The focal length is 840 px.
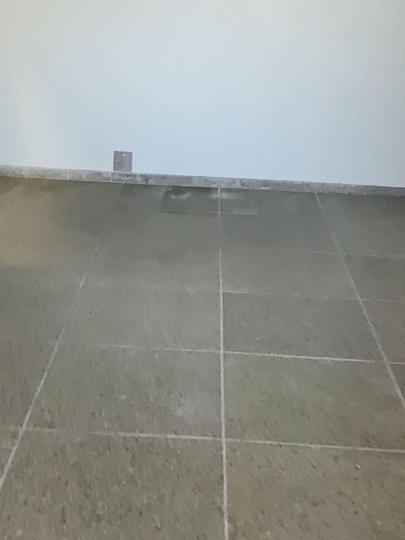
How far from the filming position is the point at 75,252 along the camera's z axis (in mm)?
4518

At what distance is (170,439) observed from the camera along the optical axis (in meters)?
2.87

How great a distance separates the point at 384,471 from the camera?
9.09 feet

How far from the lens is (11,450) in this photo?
2.74 m

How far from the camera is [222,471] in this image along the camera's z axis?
2.71 metres

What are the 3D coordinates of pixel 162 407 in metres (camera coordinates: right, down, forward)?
(-0.14, 0.50, 3.06)

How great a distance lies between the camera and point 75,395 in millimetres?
3107

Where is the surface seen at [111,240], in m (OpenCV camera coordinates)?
(-0.51, -0.16, 4.72)

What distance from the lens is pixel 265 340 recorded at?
3652mm

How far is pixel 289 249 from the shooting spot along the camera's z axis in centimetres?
476

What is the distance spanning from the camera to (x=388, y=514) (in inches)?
101
